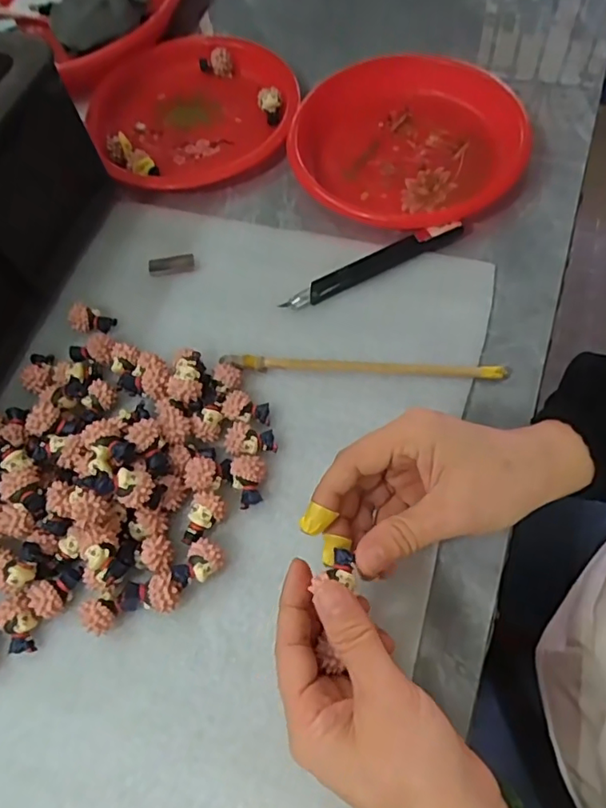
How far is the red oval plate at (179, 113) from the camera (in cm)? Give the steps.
Opposite edges: (86, 113), (295, 113)
Real span ≈ 18.1 cm
Apparent span = 295 - 86 = 209 px
Focal length ≈ 560 px
Depth = focal length * real span / apparent span = 560 * 18.1 / 209 = 48.5 cm
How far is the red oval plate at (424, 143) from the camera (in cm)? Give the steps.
Opposite edges: (287, 143), (531, 143)
Real span ≈ 18.9 cm
Apparent span = 531 - 287 = 244 px
Depth = focal length * real span / apparent span = 560 * 18.9 / 244 = 43.4 cm
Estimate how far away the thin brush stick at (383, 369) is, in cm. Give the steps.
Opposite edges: (221, 362), (509, 372)
Real span ≈ 18.8 cm
Apparent span = sqrt((509 - 221)^2 + (372 - 362)^2) = 288 px
Depth = focal length * real span / apparent span = 560 * 18.8 / 288 = 36.6 cm
